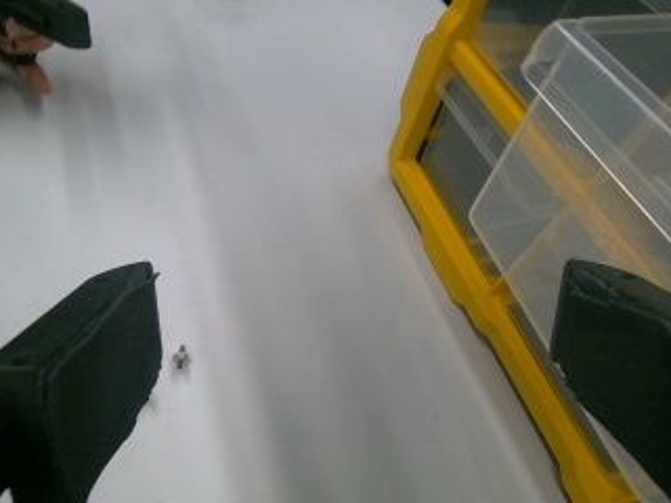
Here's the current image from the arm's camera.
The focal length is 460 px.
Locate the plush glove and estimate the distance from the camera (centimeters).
The camera can't see the plush glove from here.
From the camera, how far is the tiny screw?
It's 24.9 cm away.
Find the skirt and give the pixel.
I'd need a view that shows the skirt, and this one doesn't.
